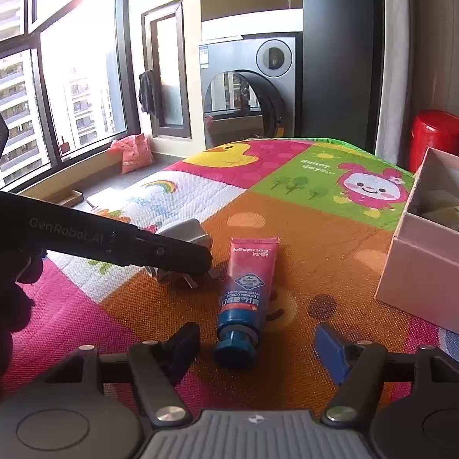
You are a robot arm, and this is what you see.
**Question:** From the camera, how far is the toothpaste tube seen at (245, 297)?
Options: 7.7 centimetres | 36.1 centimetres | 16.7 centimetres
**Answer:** 16.7 centimetres

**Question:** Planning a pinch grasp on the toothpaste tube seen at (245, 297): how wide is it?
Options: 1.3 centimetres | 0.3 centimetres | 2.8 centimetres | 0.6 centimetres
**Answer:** 2.8 centimetres

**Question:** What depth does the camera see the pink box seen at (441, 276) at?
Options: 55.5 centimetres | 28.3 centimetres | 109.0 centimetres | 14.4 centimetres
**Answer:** 14.4 centimetres

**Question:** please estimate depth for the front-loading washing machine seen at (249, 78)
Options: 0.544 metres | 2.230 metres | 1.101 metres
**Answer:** 1.101 metres

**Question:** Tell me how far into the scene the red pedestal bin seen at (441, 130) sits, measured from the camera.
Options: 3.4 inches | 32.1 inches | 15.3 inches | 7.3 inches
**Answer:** 32.1 inches

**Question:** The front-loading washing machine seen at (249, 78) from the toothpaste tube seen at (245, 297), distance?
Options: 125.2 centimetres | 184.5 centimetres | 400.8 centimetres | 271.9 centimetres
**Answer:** 125.2 centimetres

